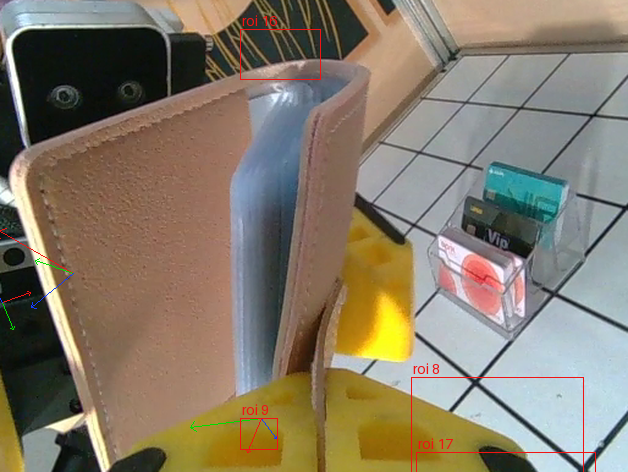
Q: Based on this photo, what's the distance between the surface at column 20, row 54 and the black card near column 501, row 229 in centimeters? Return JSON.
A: {"answer_cm": 38.7}
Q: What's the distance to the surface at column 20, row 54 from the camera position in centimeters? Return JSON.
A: {"answer_cm": 12.7}
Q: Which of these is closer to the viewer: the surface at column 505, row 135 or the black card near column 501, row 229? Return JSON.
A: {"answer": "black card near column 501, row 229"}
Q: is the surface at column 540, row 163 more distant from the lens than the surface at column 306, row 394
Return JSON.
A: {"answer": true}
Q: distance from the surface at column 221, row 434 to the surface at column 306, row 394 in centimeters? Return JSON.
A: {"answer_cm": 1.6}
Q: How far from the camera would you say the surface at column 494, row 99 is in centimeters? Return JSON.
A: {"answer_cm": 64.2}
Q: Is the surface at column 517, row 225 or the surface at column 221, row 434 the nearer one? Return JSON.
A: {"answer": "surface at column 221, row 434"}
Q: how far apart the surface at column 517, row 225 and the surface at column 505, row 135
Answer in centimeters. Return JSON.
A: {"answer_cm": 21.5}
